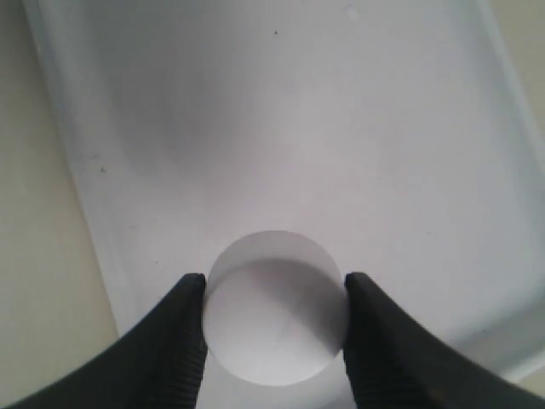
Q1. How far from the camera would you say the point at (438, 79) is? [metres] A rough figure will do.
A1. 0.19 m

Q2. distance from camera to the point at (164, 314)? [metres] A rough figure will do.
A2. 0.09 m

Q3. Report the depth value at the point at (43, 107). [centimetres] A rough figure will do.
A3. 15 cm

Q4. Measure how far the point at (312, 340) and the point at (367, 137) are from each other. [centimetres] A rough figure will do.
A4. 11 cm

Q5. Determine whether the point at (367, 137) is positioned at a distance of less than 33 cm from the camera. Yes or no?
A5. Yes

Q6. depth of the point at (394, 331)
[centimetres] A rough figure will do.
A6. 8 cm

